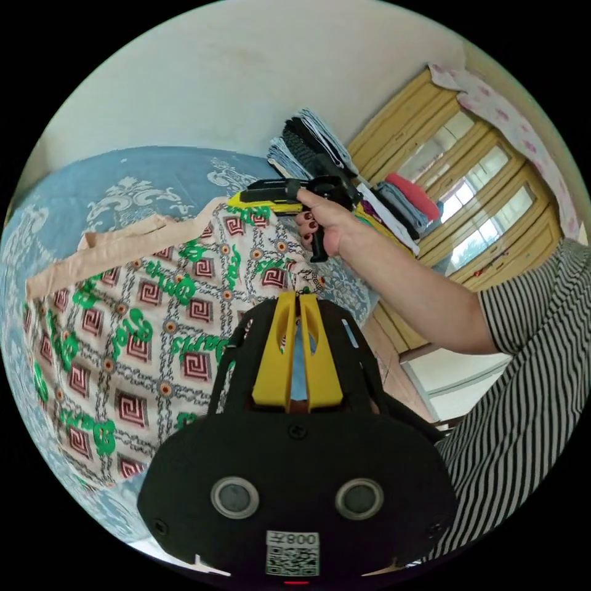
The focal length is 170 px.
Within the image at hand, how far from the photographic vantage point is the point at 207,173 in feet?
1.61

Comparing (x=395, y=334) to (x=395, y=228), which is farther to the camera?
(x=395, y=334)

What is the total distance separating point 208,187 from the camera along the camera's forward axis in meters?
0.46

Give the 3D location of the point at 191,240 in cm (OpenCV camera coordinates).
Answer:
(-22.6, -12.9, 31.2)

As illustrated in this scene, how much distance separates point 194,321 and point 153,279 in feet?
0.36

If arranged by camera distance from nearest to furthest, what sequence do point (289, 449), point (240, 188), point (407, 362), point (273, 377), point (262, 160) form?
point (289, 449) < point (273, 377) < point (240, 188) < point (262, 160) < point (407, 362)

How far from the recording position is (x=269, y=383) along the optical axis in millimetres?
67

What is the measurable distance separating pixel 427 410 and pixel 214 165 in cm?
318.6

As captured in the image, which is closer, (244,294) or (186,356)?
(186,356)

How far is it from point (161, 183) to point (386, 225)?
0.80 metres

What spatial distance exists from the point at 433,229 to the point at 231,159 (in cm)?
158.7

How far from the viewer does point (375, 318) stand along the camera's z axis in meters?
1.88

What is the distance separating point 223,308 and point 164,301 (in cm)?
10.5

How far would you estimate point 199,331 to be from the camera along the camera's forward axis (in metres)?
0.25

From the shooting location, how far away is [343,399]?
0.06 m

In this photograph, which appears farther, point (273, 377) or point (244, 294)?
point (244, 294)

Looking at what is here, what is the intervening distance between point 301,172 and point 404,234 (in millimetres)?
601

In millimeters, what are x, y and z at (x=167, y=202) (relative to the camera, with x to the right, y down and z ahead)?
(-352, -265, 340)

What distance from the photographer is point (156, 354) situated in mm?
196

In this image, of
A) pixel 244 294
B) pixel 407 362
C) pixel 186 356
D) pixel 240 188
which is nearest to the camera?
pixel 186 356

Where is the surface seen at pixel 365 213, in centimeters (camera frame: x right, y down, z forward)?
(27.4, -35.5, 61.5)

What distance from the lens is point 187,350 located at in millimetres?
227

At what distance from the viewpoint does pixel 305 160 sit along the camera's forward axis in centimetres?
72.1
